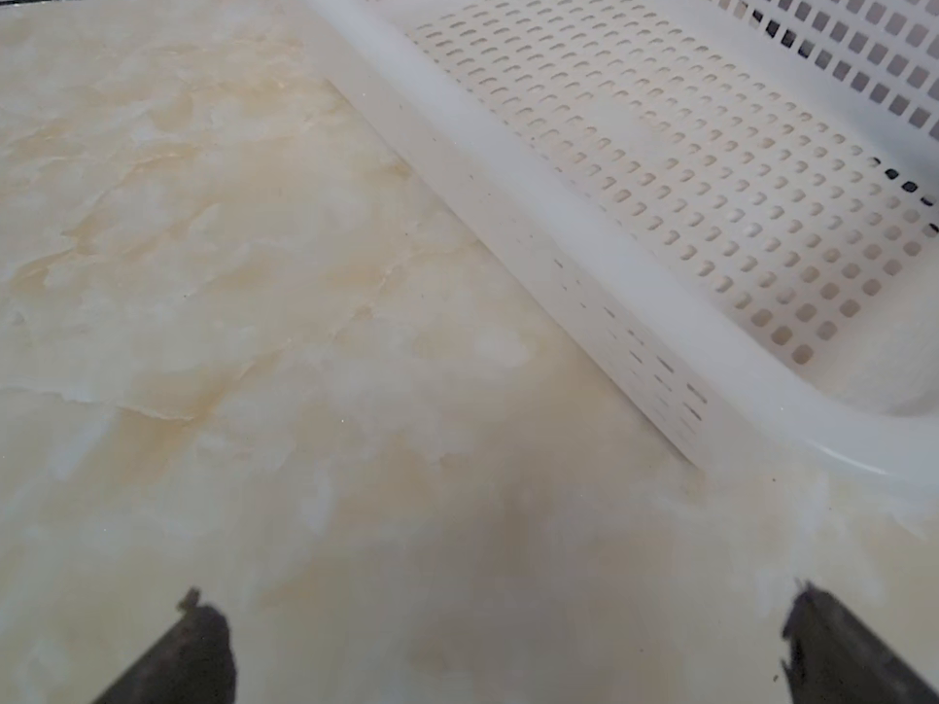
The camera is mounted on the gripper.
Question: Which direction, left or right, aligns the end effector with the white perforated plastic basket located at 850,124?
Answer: right

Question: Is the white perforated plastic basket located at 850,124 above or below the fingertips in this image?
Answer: above

